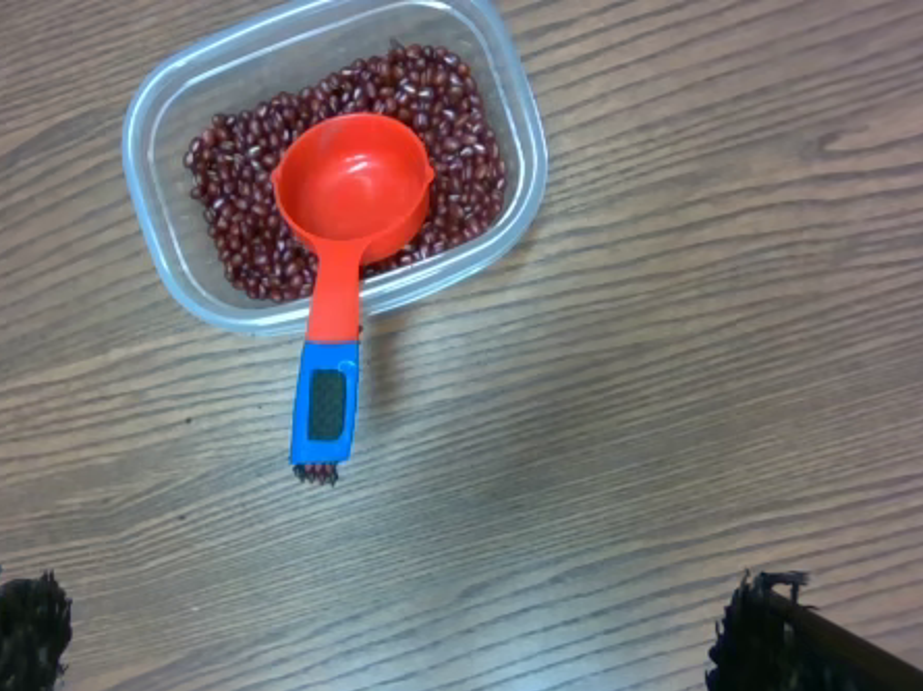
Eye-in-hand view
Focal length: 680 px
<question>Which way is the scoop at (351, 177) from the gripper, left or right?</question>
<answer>left</answer>
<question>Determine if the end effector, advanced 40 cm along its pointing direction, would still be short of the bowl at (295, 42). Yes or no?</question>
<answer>no</answer>
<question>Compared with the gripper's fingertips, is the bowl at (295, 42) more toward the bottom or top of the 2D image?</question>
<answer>top</answer>
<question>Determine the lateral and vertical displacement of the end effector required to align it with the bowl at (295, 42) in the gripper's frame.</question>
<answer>left 4.3 cm / up 7.9 cm</answer>
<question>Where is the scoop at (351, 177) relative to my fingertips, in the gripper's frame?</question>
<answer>left 2.2 cm / up 2.5 cm / forward 23.2 cm</answer>
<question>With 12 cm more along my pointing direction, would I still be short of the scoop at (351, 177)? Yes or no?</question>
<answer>yes</answer>
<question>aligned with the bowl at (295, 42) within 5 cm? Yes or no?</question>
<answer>no</answer>
